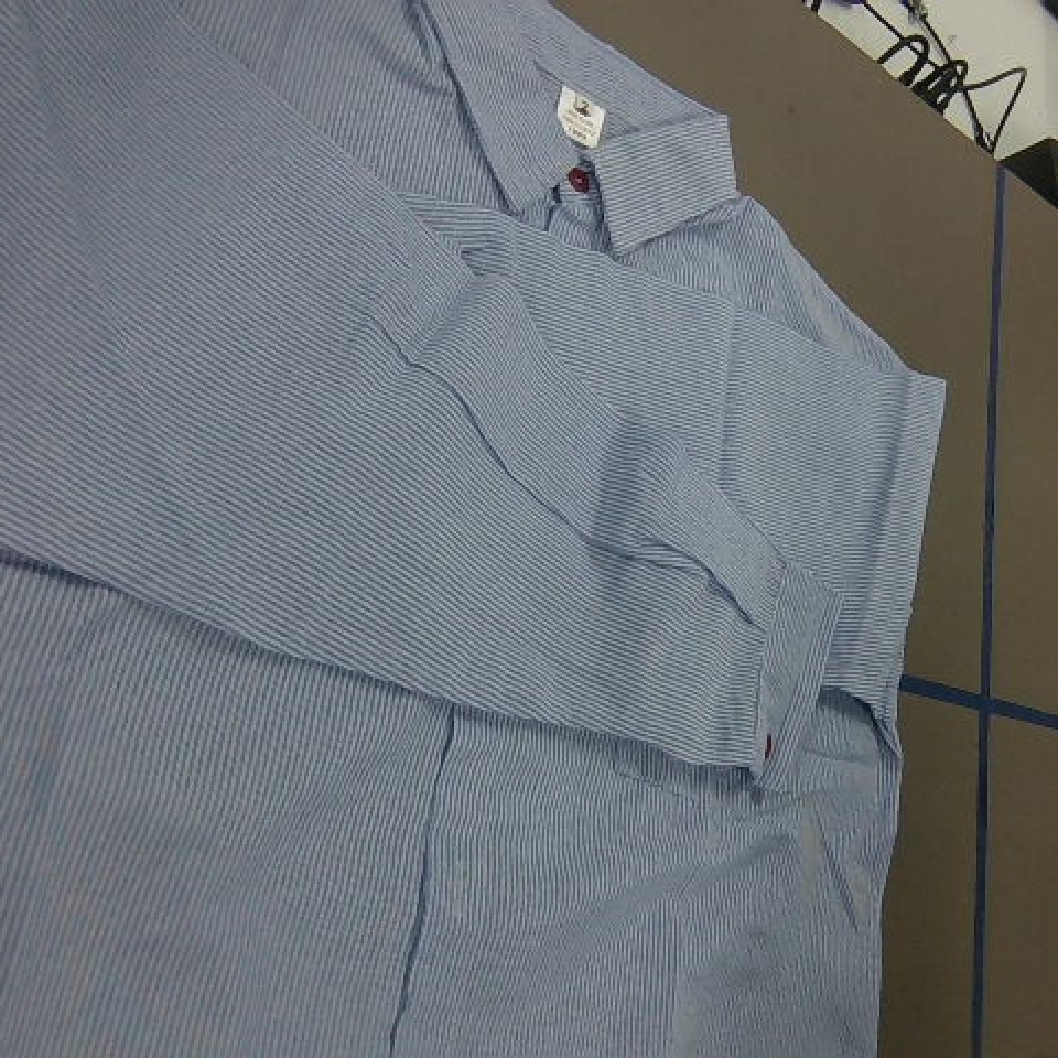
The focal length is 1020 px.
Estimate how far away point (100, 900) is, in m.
0.325
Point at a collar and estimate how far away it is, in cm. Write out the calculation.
Position in the image: (664, 159)
Endpoints: (441, 50), (699, 215)
Size in the image = sqrt((699 - 441)^2 + (215 - 50)^2) = 306 px
True size: about 15.0 cm
Distance from the camera = focal length * true size / size in the image = 1020 * 15.0 / 306 = 50.0 cm
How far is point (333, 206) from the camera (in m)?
0.410
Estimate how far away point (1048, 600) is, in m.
0.723
